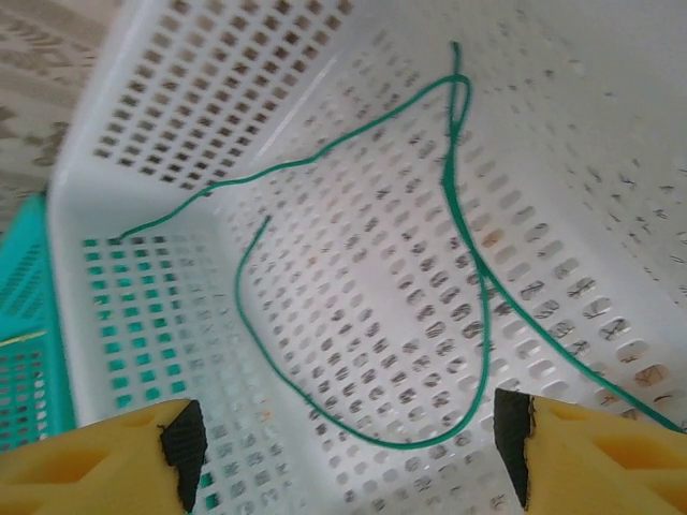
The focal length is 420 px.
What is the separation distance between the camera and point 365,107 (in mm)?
238

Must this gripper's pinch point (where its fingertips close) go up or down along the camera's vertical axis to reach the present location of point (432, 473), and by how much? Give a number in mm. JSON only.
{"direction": "down", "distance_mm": 68}

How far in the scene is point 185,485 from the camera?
0.084 metres

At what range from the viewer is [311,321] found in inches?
10.02

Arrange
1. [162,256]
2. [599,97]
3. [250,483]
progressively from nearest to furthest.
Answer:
[599,97]
[250,483]
[162,256]

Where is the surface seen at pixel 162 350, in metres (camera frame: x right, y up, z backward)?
(-0.111, -0.056, -0.252)

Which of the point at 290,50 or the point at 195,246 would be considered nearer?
the point at 290,50

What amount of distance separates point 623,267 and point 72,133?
0.302 metres

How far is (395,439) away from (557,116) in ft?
0.558

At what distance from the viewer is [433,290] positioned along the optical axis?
0.205 metres

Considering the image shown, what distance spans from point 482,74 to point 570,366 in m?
0.137

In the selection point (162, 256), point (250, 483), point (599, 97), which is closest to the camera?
point (599, 97)

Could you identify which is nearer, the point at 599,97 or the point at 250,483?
the point at 599,97

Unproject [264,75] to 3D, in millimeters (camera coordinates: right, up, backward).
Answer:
(-50, 111, -255)

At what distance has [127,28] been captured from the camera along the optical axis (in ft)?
0.711

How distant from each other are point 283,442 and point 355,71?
23.2 centimetres

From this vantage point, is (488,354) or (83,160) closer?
(488,354)

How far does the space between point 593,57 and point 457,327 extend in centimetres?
12.9

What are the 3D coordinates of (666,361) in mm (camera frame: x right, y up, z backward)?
(112, -36, -145)

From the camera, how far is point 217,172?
0.305 meters

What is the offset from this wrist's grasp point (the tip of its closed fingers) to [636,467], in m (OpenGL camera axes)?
(0.048, 0.000, 0.023)

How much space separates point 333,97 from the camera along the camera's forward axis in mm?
253

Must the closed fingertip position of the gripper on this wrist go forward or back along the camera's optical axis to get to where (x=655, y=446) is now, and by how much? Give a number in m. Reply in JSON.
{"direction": "back", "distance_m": 0.026}

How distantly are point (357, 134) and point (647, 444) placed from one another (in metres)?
0.203

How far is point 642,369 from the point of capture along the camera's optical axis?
5.87 inches

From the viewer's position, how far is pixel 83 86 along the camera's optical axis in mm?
257

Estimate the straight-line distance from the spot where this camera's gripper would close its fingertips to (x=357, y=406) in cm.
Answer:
14.6
